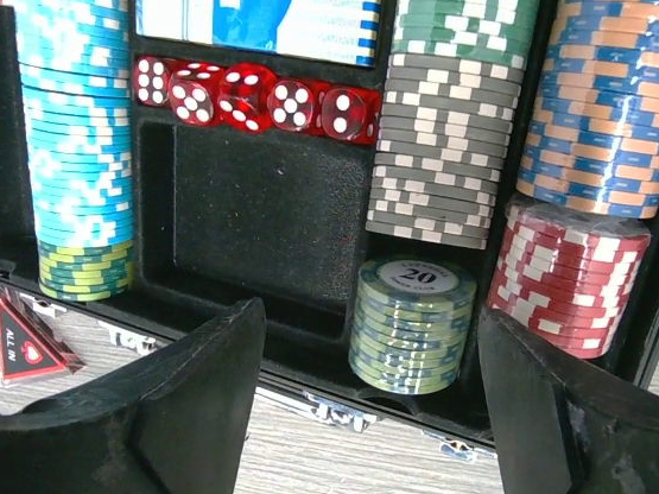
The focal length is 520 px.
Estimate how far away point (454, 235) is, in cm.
15.2
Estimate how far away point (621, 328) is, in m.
0.159
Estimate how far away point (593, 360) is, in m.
0.166
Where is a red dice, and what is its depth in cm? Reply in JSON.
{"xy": [247, 80], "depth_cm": 17.8}
